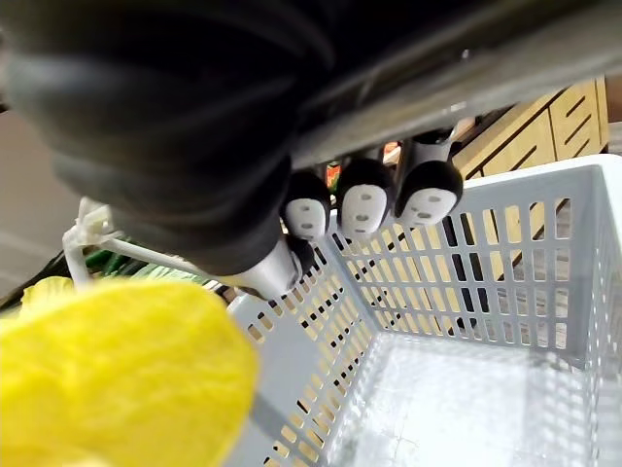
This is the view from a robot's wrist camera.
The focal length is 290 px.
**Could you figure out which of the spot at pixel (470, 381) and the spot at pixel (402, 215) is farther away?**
spot at pixel (470, 381)

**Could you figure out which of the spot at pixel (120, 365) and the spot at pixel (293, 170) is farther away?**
spot at pixel (120, 365)

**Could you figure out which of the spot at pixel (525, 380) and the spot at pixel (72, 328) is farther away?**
spot at pixel (525, 380)

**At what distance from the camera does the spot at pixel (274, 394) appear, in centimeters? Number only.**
26

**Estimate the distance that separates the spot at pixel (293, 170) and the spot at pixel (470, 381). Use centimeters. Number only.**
31

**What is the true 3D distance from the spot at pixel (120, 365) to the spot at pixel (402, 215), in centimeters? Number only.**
12

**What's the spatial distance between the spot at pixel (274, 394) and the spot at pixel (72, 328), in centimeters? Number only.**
19

